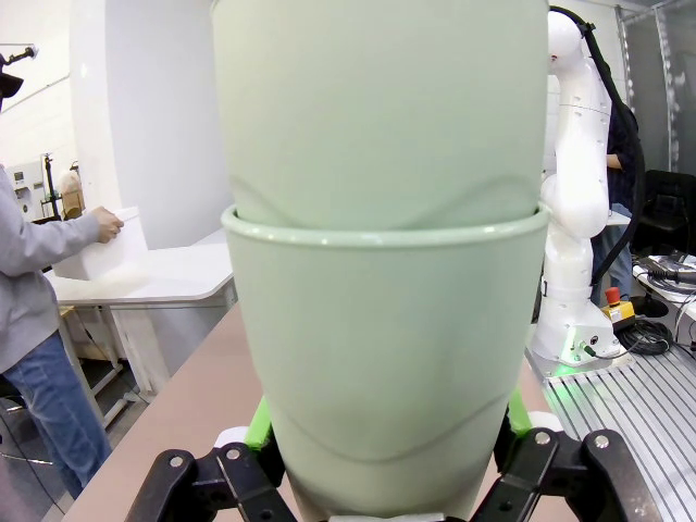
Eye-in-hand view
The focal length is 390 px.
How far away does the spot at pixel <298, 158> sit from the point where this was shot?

About 6.3 centimeters

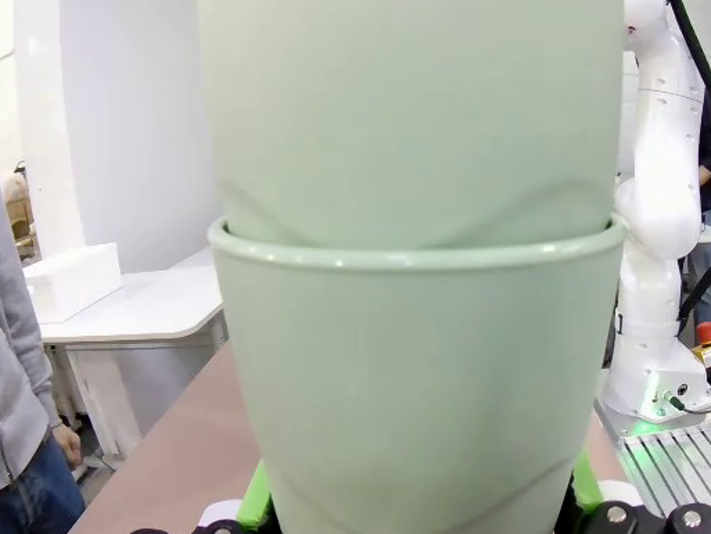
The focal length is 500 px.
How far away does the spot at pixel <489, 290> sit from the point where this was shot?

About 6.5 centimeters

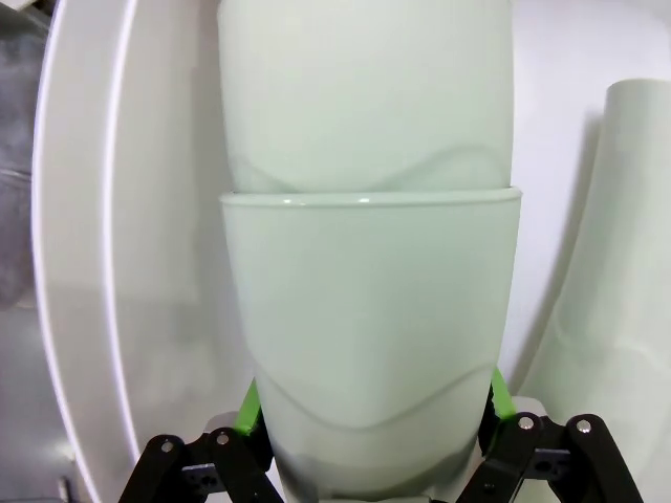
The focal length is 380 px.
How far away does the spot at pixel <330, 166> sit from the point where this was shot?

About 6.5 centimeters

